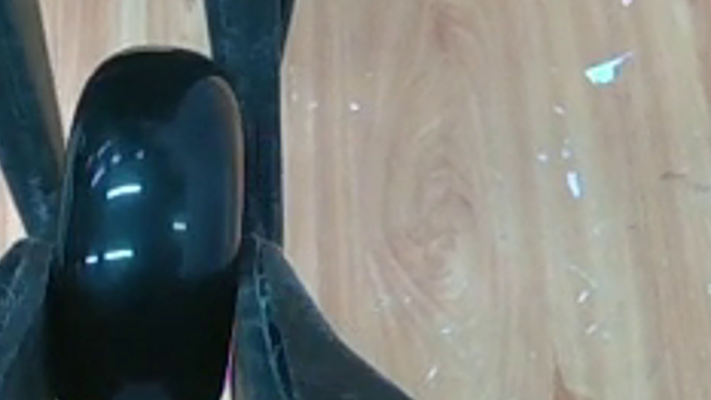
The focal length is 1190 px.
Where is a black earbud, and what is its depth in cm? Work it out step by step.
Position in the image: (151, 209)
Opposite edges: (58, 241), (237, 261)
Span in pixels = sqrt((237 - 58)^2 + (261 - 241)^2) = 180 px
True span: about 1.9 cm
Distance from the camera = focal length * true span / span in pixels = 1190 * 1.9 / 180 = 12.6 cm
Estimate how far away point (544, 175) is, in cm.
40.2
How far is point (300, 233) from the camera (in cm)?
40.9
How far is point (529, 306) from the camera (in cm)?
38.8
